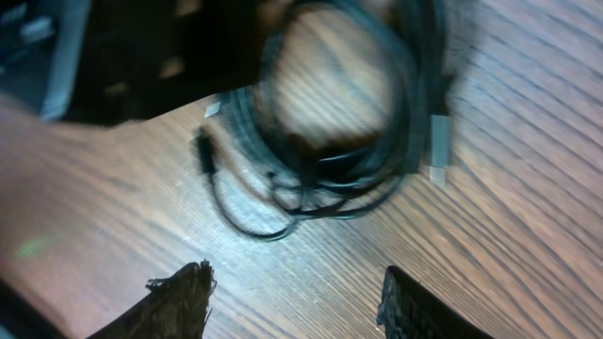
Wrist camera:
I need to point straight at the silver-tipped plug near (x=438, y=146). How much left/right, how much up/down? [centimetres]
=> right: 7.0, up: 1.7
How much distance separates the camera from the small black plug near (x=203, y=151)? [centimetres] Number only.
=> 19.4
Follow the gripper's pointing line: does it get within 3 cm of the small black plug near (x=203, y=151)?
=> No.
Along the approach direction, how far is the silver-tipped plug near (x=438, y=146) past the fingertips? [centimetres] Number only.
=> 7.3
